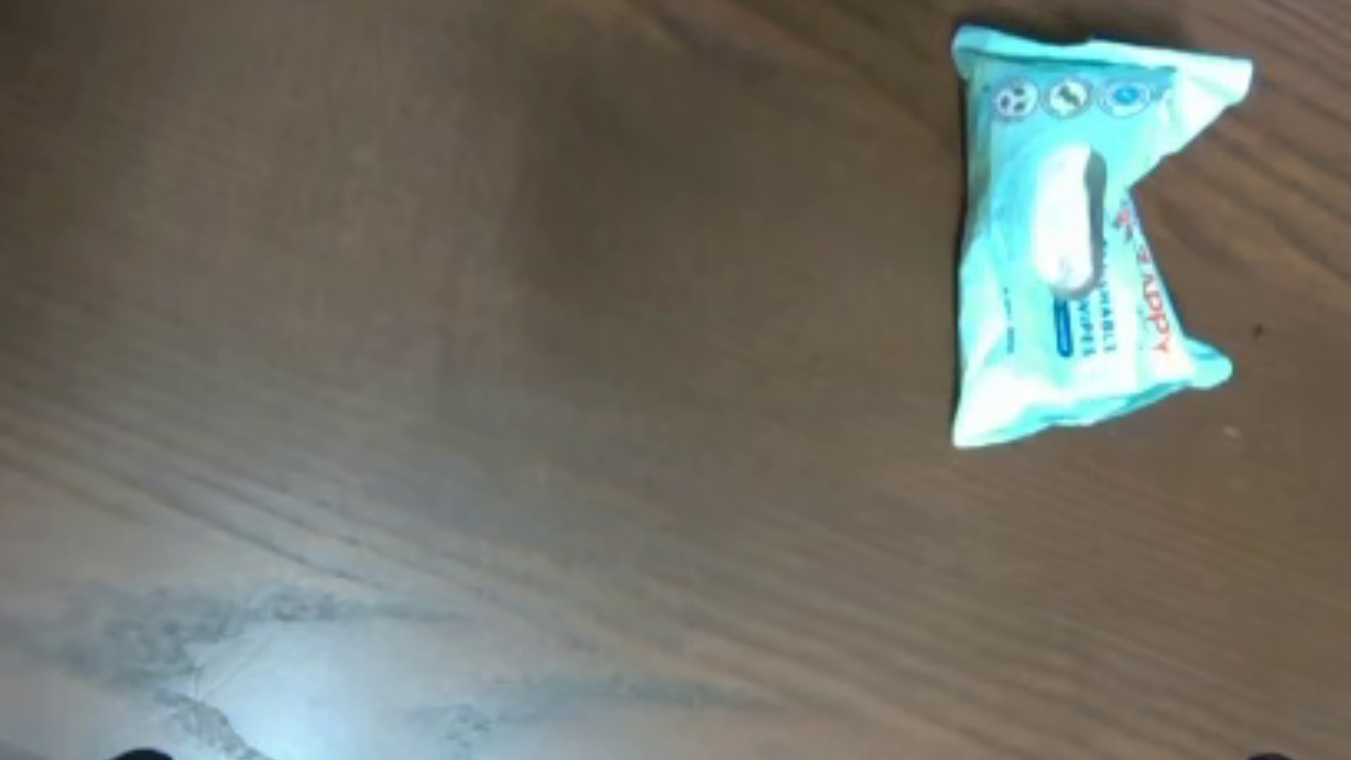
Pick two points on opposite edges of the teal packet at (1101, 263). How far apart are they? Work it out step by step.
Actual span ~ 12.0 cm
Endpoints: (1101, 41), (1101, 421)
Span in the image = 421 - 41 = 380 px
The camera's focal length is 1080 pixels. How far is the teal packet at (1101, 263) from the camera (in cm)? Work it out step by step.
Depth = focal length * actual span / span in the image = 1080 * 12.0 / 380 = 34.1 cm
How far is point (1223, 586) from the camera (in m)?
0.363
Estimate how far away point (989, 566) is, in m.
0.347
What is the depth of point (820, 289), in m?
0.334
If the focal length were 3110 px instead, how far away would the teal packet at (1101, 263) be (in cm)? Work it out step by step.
Depth = focal length * actual span / span in the image = 3110 * 12.0 / 380 = 98.2 cm
